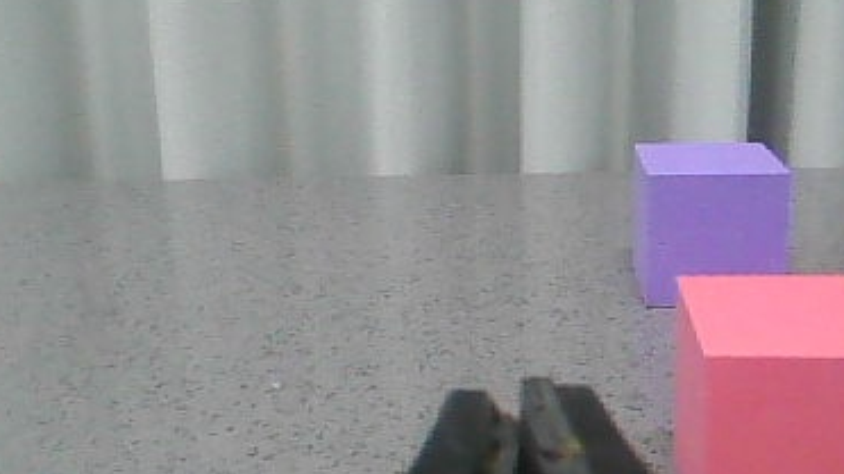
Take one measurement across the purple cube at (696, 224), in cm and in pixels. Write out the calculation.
True span ≈ 6.4 cm
Opposite edges: (636, 224), (788, 224)
Span in the image = 788 − 636 = 152 px
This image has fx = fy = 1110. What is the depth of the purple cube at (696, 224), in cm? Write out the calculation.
Depth = focal length × true span ÷ span in the image = 1110 × 6.4 ÷ 152 = 46.7 cm
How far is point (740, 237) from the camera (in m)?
0.476
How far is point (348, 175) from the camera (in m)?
0.745
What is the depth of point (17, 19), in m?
0.710
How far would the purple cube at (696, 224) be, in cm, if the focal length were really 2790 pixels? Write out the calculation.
Depth = focal length × true span ÷ span in the image = 2790 × 6.4 ÷ 152 = 117.5 cm
